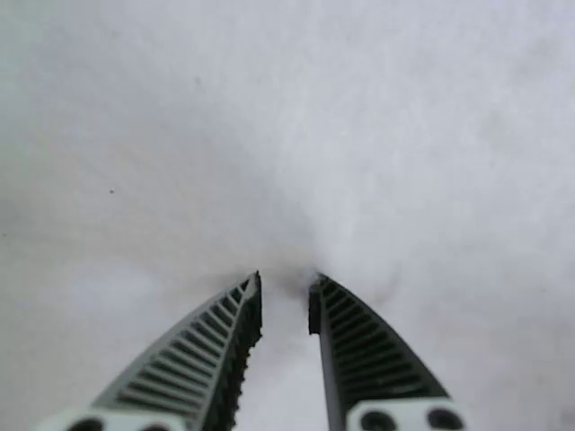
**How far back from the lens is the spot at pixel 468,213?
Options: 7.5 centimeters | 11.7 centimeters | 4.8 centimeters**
11.7 centimeters

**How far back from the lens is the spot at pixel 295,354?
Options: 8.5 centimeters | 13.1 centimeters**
13.1 centimeters

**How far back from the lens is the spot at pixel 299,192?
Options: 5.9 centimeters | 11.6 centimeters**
11.6 centimeters

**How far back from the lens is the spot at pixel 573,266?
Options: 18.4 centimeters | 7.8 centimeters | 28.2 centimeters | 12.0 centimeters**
12.0 centimeters

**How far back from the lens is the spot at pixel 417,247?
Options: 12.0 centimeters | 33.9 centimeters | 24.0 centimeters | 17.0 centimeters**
12.0 centimeters

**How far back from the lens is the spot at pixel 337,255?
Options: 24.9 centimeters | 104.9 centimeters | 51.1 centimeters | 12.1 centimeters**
12.1 centimeters

